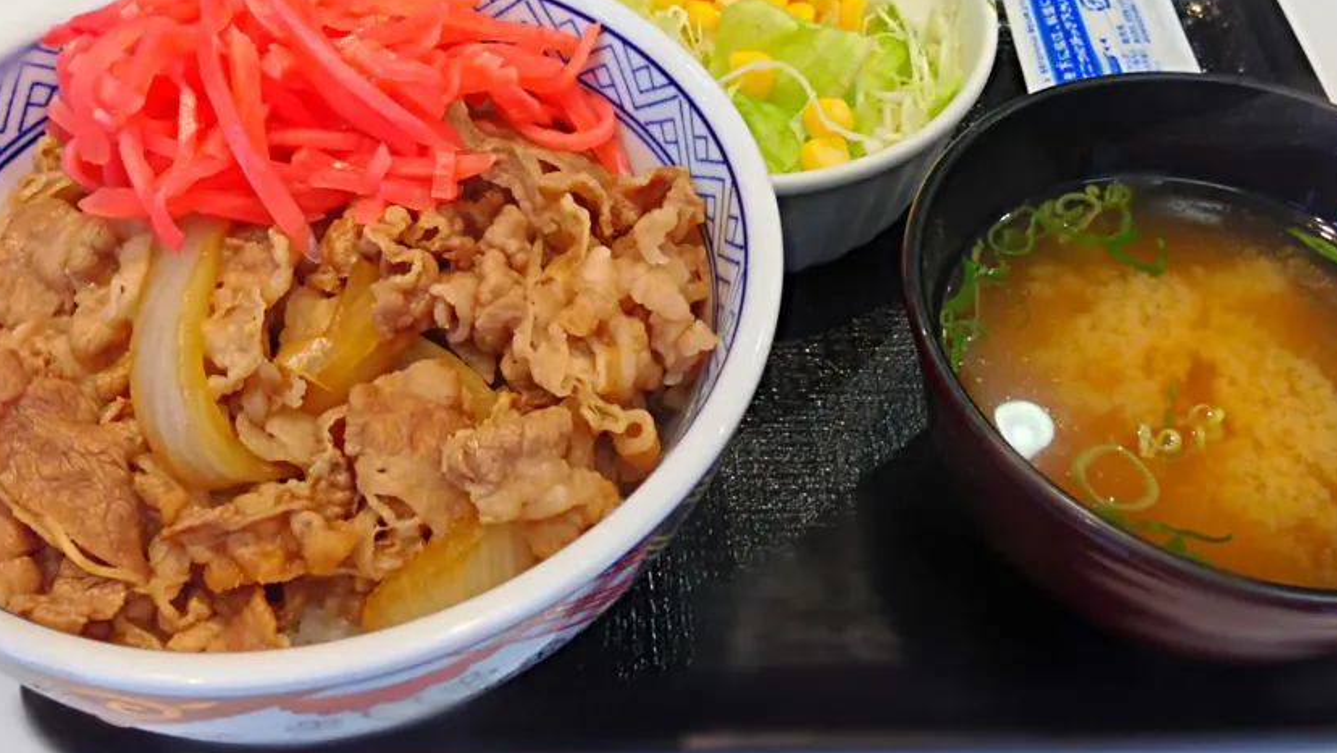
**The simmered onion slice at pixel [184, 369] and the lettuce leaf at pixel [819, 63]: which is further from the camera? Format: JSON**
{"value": "lettuce leaf"}

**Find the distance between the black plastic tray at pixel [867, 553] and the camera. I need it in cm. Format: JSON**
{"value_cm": 33.7}

